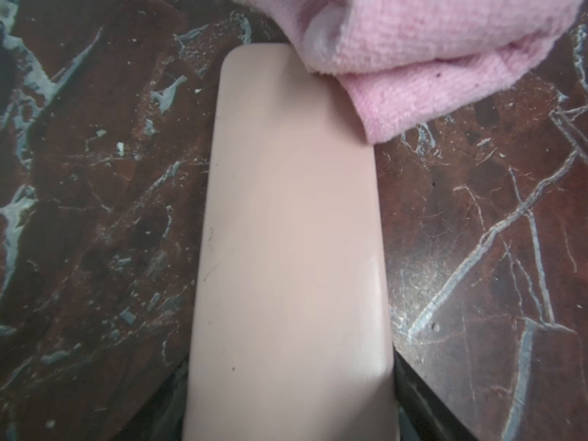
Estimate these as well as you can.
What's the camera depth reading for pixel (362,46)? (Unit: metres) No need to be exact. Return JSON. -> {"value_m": 0.08}
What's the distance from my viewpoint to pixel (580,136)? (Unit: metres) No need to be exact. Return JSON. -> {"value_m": 0.15}
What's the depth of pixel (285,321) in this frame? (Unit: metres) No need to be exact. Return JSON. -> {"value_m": 0.08}
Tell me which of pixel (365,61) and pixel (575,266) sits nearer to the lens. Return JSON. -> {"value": "pixel (365,61)"}
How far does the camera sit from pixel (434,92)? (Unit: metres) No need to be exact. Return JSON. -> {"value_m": 0.09}
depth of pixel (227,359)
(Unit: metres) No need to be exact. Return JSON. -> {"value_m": 0.08}
